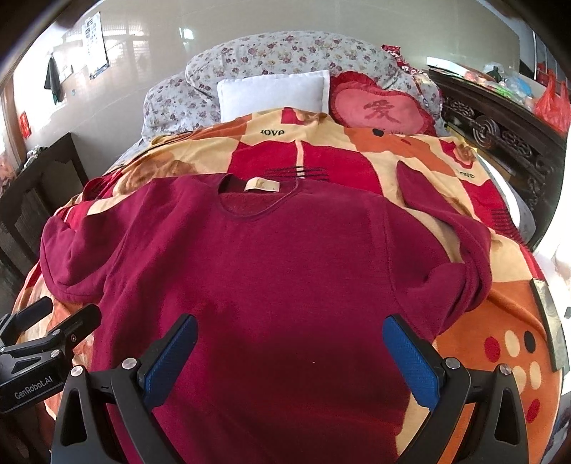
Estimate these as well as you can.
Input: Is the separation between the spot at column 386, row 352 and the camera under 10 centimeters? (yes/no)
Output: no
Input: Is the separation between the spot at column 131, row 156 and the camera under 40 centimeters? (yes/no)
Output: no
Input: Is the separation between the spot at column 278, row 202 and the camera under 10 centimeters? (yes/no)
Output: no
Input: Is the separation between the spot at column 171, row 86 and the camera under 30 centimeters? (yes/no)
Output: no
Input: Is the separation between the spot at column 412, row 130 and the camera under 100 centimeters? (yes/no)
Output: yes
